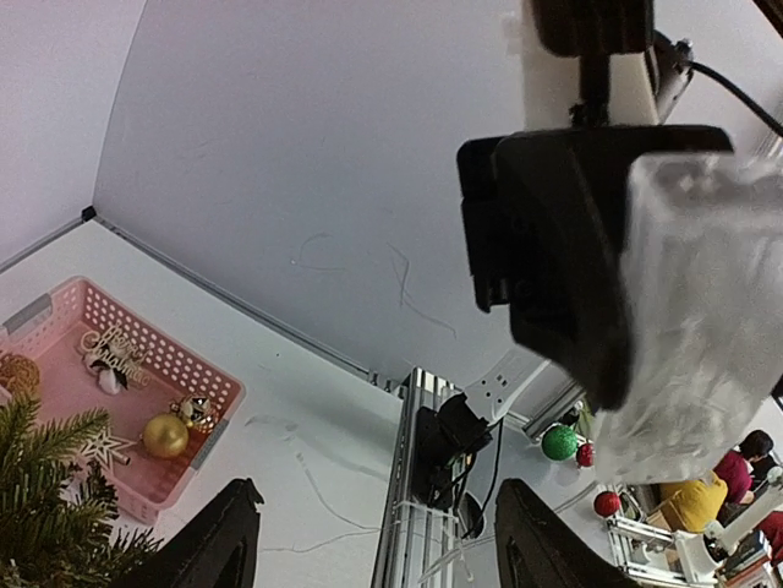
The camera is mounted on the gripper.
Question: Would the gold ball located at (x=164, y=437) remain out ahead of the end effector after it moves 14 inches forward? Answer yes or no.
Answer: No.

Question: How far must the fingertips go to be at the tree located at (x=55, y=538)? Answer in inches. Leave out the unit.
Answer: 6.1

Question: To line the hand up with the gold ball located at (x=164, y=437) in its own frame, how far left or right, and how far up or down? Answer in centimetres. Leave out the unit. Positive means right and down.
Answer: -25.2, 25.0

